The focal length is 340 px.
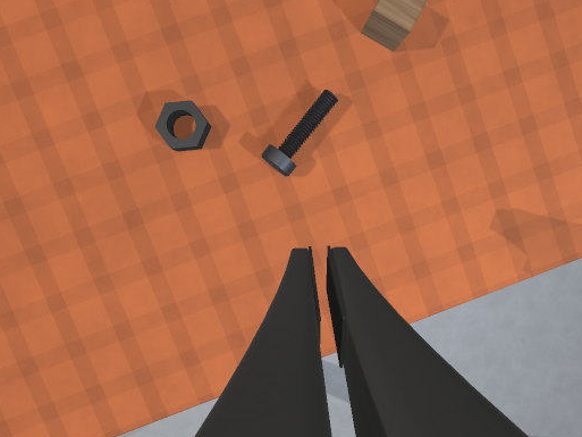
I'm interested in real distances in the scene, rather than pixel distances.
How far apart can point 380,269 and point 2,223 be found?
348 millimetres

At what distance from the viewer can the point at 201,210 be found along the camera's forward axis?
31.4 cm

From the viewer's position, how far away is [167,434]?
3.976 ft

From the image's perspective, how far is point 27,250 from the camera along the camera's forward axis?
309 millimetres

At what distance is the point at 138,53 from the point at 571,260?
449mm

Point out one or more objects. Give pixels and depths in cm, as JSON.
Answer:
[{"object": "block", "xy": [394, 15], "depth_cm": 27.0}, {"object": "bolt", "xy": [300, 134], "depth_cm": 29.3}, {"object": "nut", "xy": [170, 119], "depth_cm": 29.5}]

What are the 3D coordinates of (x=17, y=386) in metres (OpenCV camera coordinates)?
(-0.254, 0.155, 0.318)

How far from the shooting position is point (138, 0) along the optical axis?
298 mm

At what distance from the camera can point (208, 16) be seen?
0.990 ft

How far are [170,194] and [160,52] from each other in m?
0.126

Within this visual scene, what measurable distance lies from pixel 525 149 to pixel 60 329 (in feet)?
1.528

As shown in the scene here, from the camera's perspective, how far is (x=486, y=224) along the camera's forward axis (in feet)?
1.079

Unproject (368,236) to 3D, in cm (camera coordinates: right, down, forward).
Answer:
(7.2, 1.7, 32.4)

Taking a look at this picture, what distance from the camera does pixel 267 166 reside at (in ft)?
1.031

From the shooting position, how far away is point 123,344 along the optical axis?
32.0cm
